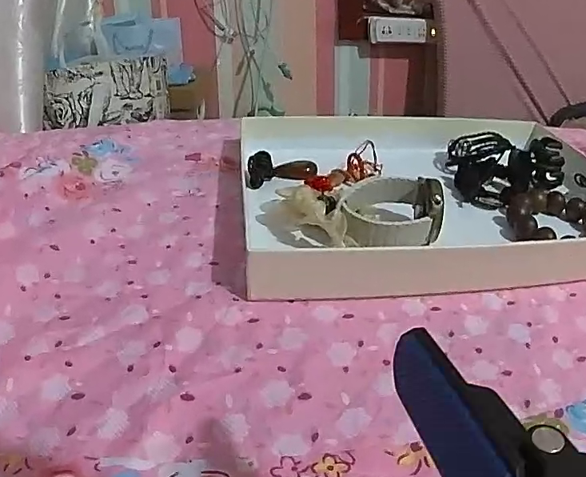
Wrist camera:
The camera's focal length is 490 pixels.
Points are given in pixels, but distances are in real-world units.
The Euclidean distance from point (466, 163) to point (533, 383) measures 233mm.
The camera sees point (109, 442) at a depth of 181mm.
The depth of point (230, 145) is 482mm.
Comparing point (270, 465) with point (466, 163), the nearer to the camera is point (270, 465).
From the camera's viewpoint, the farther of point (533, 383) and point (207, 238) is point (207, 238).
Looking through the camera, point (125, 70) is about 733mm away.
